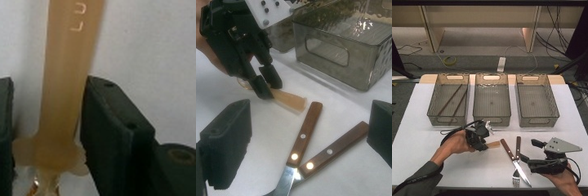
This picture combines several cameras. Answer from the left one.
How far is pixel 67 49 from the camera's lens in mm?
90

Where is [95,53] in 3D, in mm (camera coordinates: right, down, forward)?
(-1, -15, 114)

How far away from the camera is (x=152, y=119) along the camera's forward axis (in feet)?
0.390

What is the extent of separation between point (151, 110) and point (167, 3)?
38 millimetres

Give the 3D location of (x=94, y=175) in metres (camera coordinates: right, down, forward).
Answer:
(-0.001, 0.020, 0.089)

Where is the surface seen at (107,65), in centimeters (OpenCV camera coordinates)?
(0.3, -1.1, 11.5)

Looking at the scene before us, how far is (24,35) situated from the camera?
0.109 metres

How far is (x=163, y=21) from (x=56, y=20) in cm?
4.5

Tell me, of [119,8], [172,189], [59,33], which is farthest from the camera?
[119,8]

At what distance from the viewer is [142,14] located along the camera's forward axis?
11.8cm

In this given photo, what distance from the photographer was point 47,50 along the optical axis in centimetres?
9.1

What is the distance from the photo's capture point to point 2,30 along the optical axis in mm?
107

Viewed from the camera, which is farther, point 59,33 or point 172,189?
point 59,33

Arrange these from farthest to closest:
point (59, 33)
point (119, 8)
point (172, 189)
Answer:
1. point (119, 8)
2. point (59, 33)
3. point (172, 189)

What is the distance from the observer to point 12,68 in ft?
0.354

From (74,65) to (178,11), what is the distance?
0.163ft

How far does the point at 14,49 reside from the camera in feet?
0.355

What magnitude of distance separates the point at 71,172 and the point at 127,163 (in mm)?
25

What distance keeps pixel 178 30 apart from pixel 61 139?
59 millimetres

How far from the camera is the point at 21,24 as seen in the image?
10.9cm

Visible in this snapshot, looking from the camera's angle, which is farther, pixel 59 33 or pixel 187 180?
pixel 59 33

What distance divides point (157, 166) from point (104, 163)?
0.58 inches
